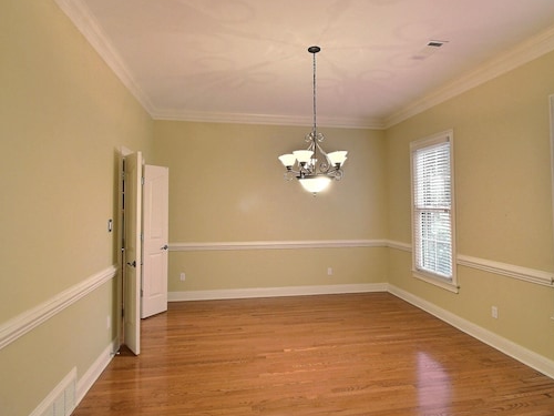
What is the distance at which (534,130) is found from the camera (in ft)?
9.54

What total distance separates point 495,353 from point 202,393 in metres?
2.82

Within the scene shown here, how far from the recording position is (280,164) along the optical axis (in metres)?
5.36

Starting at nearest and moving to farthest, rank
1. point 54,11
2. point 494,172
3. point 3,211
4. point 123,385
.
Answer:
point 3,211 → point 54,11 → point 123,385 → point 494,172

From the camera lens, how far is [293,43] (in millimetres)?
2928

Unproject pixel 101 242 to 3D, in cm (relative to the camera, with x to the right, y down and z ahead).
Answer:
(-156, 30, 297)

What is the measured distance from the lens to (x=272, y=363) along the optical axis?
10.2 ft

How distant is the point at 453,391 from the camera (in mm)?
2620

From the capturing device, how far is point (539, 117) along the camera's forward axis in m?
2.86

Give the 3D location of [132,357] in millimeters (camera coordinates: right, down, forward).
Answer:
(-1408, 1457, 3279)

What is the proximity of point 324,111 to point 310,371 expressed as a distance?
365cm

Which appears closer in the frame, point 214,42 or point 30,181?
point 30,181

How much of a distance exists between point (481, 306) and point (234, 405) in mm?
2793

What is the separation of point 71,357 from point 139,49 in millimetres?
2618

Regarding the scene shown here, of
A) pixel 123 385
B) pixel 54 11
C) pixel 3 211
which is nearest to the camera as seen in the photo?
pixel 3 211

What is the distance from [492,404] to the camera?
2.44 m

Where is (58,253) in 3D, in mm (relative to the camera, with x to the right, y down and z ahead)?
(-1432, 296, 2196)

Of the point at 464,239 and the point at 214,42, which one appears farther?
the point at 464,239

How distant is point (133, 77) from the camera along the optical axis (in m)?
3.68

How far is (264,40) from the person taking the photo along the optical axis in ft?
9.42

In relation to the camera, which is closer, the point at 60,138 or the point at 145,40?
the point at 60,138

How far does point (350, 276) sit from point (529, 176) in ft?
10.4

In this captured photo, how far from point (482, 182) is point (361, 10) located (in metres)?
2.29
